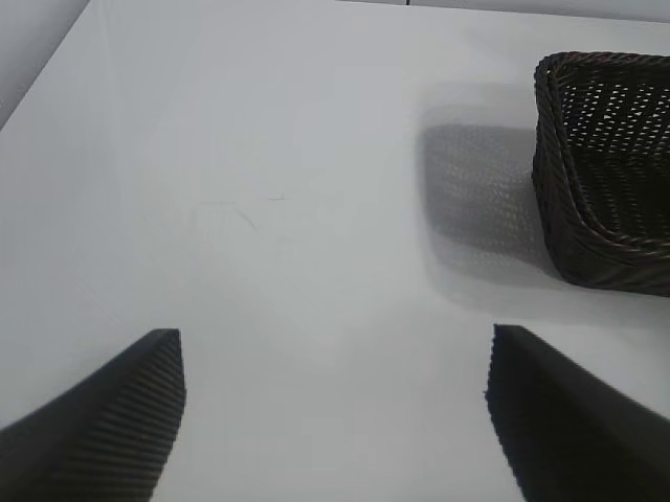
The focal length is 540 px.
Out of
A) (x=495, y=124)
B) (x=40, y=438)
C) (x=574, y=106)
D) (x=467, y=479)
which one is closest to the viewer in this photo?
(x=40, y=438)

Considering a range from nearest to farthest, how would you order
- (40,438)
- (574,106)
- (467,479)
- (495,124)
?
(40,438), (467,479), (574,106), (495,124)

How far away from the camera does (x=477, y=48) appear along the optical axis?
609mm

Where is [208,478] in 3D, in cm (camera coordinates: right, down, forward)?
(-7.8, 14.3, 32.2)

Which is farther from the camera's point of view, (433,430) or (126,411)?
(433,430)

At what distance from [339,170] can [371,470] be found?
25.4 cm

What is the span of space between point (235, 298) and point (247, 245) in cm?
5.0

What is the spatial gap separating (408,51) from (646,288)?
34.7cm

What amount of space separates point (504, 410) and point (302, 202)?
0.356 m

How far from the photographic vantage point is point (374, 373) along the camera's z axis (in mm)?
368

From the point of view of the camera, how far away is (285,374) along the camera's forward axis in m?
0.364

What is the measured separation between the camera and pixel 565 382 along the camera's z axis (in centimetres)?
9.4

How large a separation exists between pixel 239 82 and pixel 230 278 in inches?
9.41

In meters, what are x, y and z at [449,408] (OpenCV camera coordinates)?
(0.071, 0.112, 0.356)

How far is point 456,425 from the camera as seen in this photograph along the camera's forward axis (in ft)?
1.147

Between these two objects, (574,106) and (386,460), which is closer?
(386,460)

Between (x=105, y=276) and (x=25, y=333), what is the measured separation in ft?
0.205

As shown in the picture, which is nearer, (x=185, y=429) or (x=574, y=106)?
(x=185, y=429)

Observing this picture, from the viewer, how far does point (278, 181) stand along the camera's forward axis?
18.58 inches

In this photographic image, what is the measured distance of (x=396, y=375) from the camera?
1.207 feet

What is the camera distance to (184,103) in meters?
0.527

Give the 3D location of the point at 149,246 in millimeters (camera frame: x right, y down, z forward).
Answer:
(-149, 6, 421)

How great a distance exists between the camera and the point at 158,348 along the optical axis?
0.105 m
